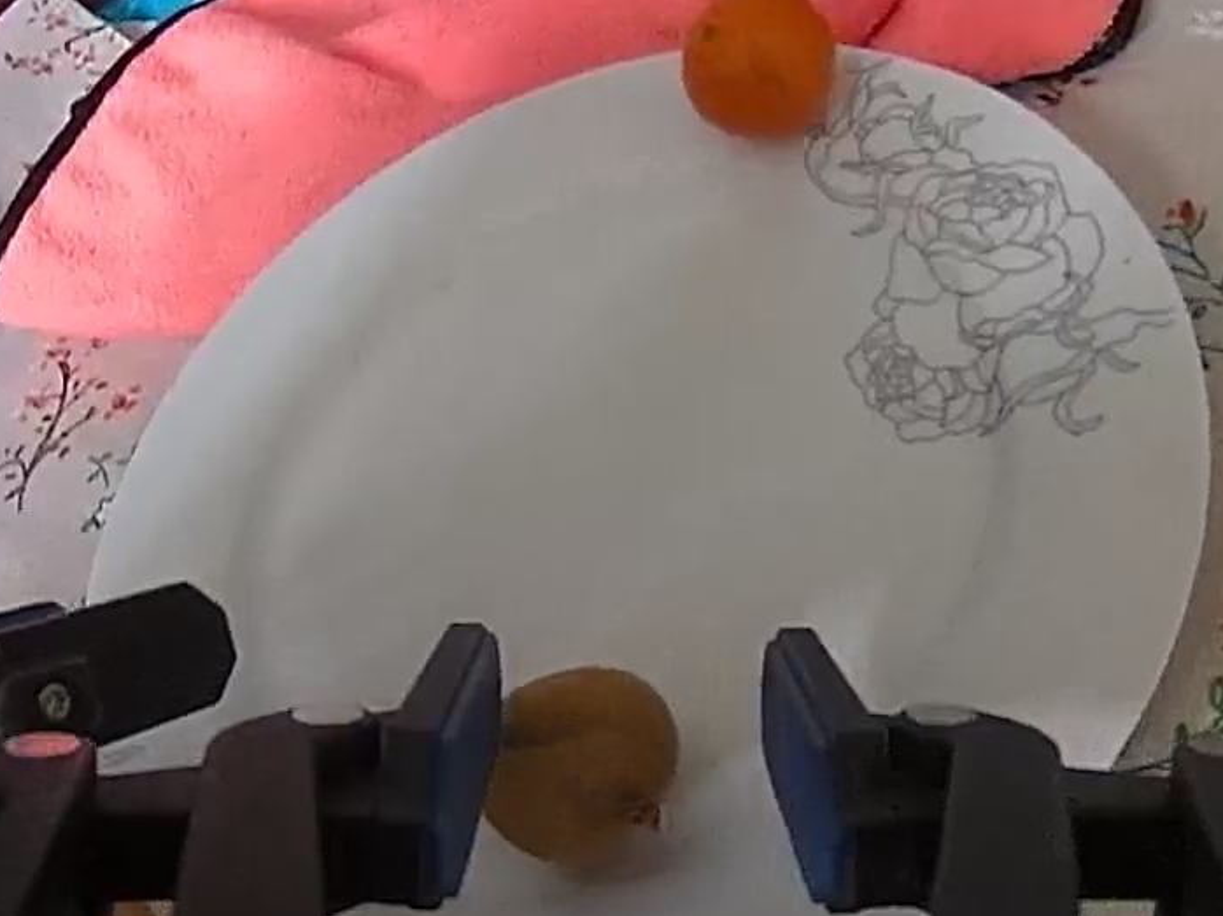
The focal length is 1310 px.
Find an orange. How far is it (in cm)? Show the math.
Pixel: (757, 46)
Endpoints: (682, 59), (834, 59)
Size in the image = 834 - 682 = 152 px
Physical size: about 3.0 cm
Distance from the camera = focal length * physical size / size in the image = 1310 * 3.0 / 152 = 25.9 cm
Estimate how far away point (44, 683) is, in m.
0.130
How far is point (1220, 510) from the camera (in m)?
0.183
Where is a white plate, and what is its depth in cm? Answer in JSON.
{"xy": [621, 386], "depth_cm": 23.9}
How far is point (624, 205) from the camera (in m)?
0.266
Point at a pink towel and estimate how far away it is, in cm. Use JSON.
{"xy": [300, 86], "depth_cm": 31.5}
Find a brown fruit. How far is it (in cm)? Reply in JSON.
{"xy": [582, 775], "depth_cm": 16.9}
